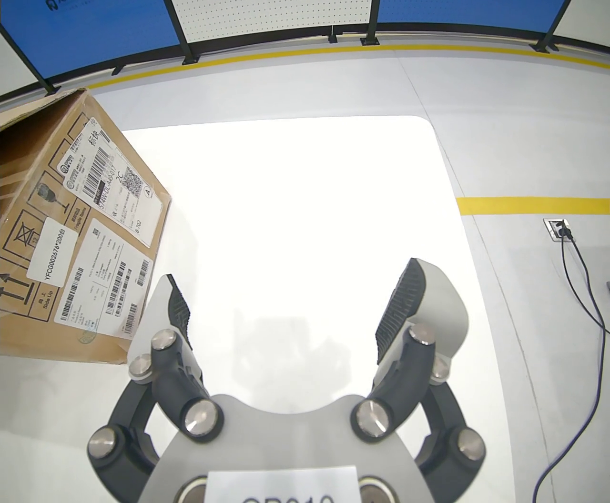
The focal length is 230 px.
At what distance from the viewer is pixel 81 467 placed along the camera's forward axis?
20.6cm

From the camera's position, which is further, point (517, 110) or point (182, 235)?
point (517, 110)

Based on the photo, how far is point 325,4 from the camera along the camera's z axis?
1580mm

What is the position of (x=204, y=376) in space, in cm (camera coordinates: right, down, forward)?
(-9.4, 13.1, 23.7)

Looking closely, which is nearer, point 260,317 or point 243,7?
point 260,317

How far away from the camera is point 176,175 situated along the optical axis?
36.6cm

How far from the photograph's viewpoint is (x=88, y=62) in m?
1.85

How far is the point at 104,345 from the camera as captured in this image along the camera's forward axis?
21.6 centimetres

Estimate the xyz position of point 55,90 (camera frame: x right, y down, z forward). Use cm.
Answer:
(-227.6, -152.2, 194.1)

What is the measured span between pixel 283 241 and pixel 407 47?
92.02 inches

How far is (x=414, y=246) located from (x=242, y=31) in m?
2.37

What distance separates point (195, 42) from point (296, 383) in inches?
101.59

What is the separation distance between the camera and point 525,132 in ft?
4.05

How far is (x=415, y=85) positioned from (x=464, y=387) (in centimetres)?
189.6

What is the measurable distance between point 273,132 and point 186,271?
0.27 metres

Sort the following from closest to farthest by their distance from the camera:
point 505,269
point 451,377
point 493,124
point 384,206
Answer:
point 451,377 → point 384,206 → point 505,269 → point 493,124

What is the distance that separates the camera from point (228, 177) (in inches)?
13.96

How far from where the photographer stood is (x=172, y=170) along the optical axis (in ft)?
1.22

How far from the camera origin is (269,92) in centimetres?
156.5

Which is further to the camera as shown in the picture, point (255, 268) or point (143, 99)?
point (143, 99)

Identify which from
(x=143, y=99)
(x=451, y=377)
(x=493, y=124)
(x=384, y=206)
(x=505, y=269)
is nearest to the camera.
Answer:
(x=451, y=377)

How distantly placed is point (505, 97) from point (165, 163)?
2.09 metres

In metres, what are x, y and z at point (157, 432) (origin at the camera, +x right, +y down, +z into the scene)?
(-0.136, 0.179, 0.217)
